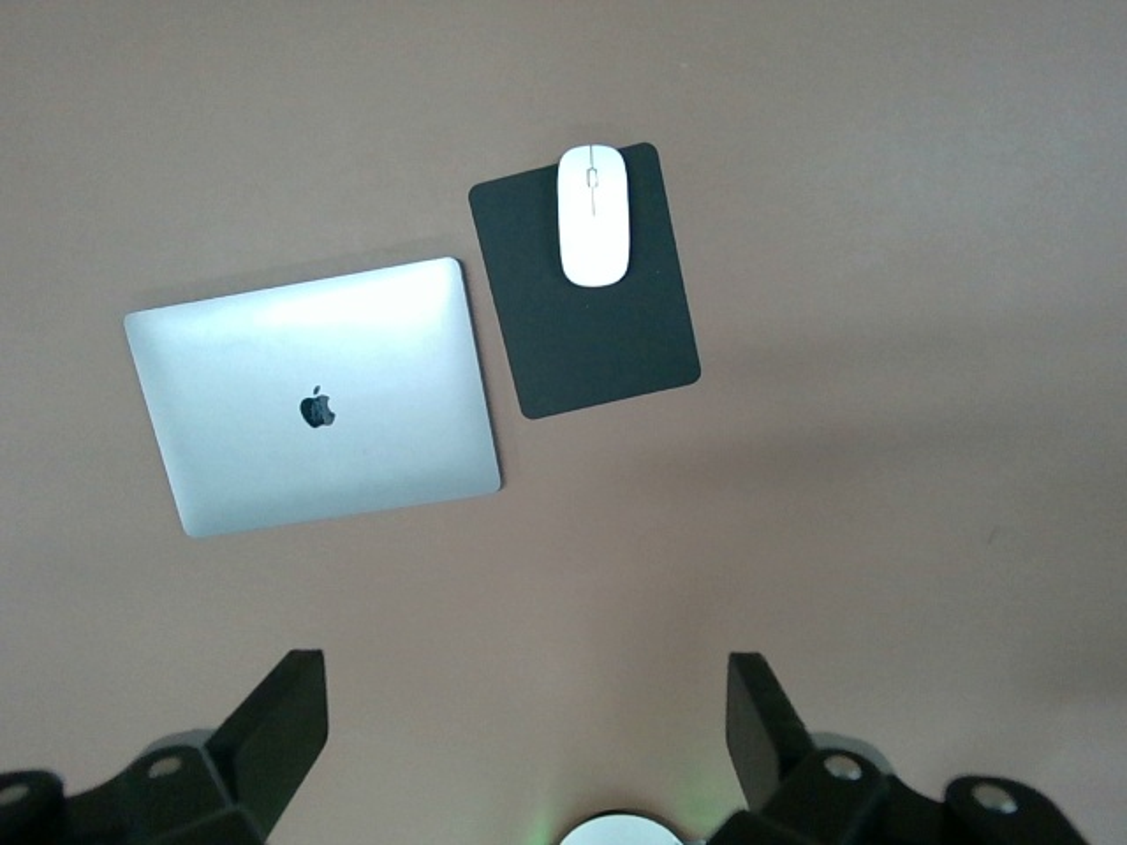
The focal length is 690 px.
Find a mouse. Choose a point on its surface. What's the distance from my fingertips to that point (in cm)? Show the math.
Where the fingertips would meet: at (526, 688), depth ~ 16.4 cm
Mouse: at (592, 192), depth ~ 55.5 cm
Forward = object depth - fingertip depth = 55.5 - 16.4 = 39.1 cm
Right of the fingertips ~ 2.9 cm
Down from the fingertips ~ -25.5 cm
Distance = sqrt(forward**2 + right**2 + down**2) = sqrt(39.1**2 + 2.9**2 + (-25.5)**2) = 46.8 cm
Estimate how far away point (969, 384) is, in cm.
61.0
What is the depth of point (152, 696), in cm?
68.4
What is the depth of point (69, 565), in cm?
65.7
